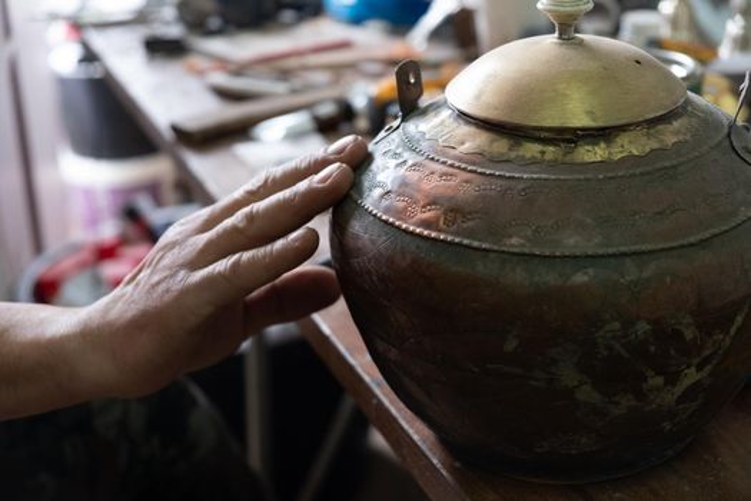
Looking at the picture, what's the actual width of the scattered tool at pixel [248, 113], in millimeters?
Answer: Approx. 30 millimeters
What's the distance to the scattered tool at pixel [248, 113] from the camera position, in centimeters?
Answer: Approx. 186.5 centimeters
